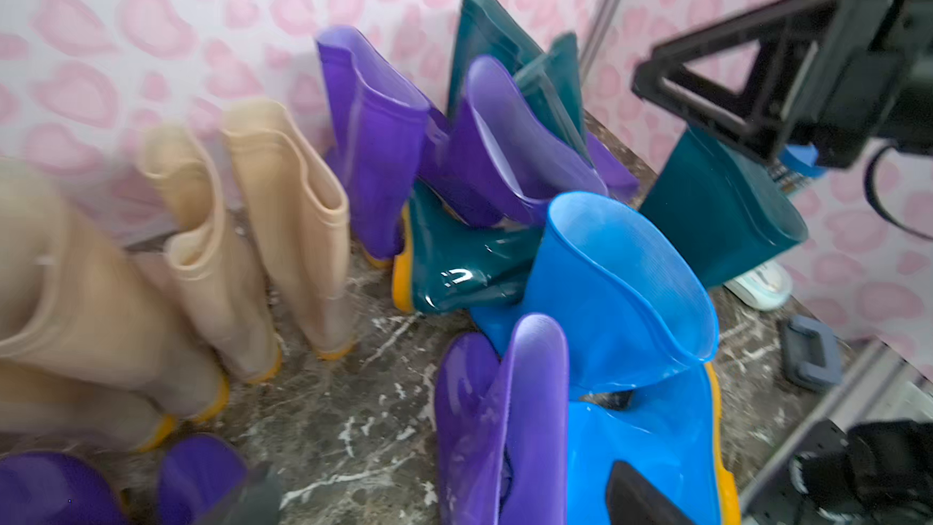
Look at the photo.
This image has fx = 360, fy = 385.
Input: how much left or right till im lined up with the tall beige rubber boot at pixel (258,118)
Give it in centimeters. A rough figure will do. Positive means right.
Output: -16
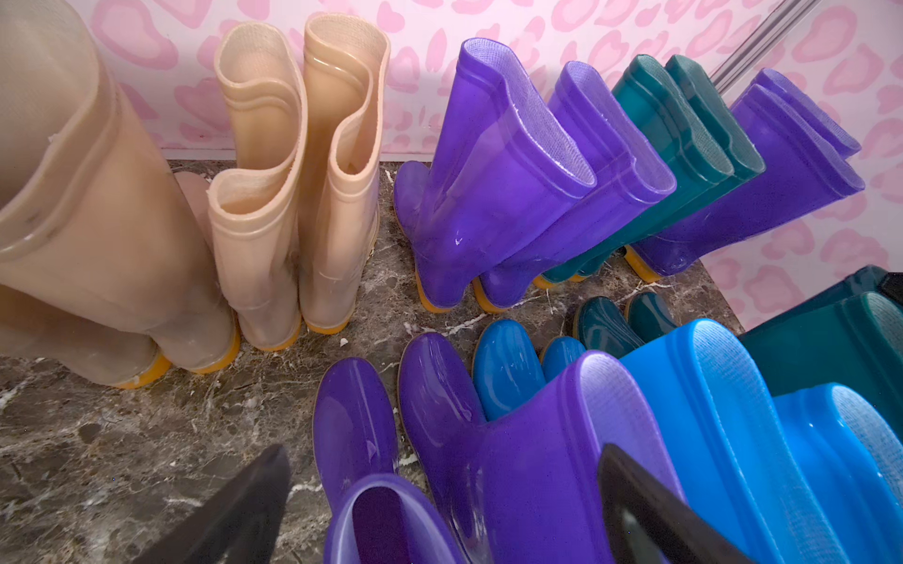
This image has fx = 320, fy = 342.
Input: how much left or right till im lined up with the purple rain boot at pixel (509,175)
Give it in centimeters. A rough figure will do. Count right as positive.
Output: 5
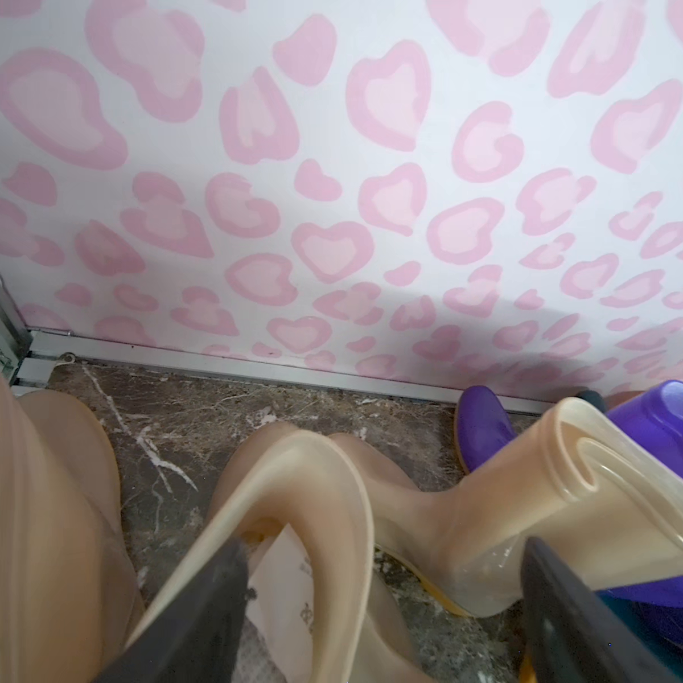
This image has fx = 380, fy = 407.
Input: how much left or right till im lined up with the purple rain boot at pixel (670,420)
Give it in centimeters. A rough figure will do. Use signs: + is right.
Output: 22
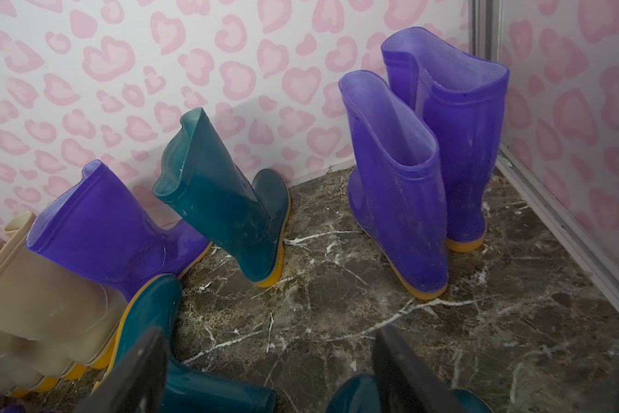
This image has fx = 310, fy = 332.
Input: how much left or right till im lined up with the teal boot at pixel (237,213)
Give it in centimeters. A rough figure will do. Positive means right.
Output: -4
